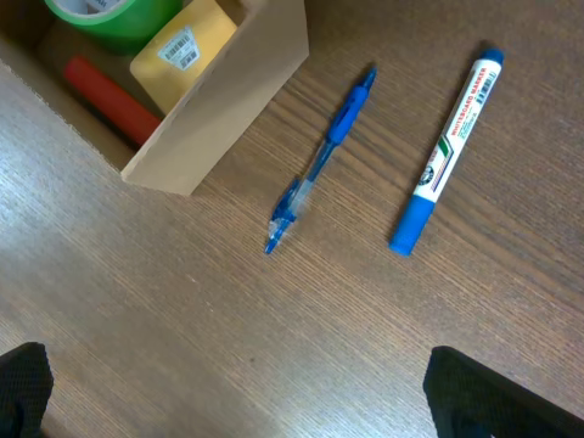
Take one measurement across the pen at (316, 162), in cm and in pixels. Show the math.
Real size ≈ 14.1 cm
Endpoints: (265, 247), (373, 69)
Apparent size = √((373 - 265)² + (247 - 69)²) = 208 px
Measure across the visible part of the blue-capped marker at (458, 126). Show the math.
Real size ≈ 14.0 cm
Endpoints: (397, 252), (496, 49)
Apparent size = √((496 - 397)² + (252 - 49)²) = 226 px
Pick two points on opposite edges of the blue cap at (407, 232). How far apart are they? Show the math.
Real size ≈ 3.8 cm
Endpoints: (398, 252), (424, 198)
Apparent size = √((424 - 398)² + (252 - 198)²) = 60 px
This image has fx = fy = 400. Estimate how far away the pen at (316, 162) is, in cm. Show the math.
Distance = focal length × real size / apparent size = 400 × 14.1 / 208 = 27.1 cm
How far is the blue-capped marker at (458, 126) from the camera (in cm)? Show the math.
Distance = focal length × real size / apparent size = 400 × 14.0 / 226 = 24.8 cm
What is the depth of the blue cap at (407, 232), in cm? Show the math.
Distance = focal length × real size / apparent size = 400 × 3.8 / 60 = 25.3 cm
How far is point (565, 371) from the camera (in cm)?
24.3
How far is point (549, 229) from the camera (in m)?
0.246
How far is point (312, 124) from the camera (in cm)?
27.9
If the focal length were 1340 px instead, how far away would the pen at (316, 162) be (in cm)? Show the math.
Distance = focal length × real size / apparent size = 1340 × 14.1 / 208 = 90.8 cm
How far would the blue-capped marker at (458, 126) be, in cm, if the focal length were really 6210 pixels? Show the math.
Distance = focal length × real size / apparent size = 6210 × 14.0 / 226 = 384.7 cm
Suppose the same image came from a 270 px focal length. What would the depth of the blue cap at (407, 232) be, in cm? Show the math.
Distance = focal length × real size / apparent size = 270 × 3.8 / 60 = 17.1 cm
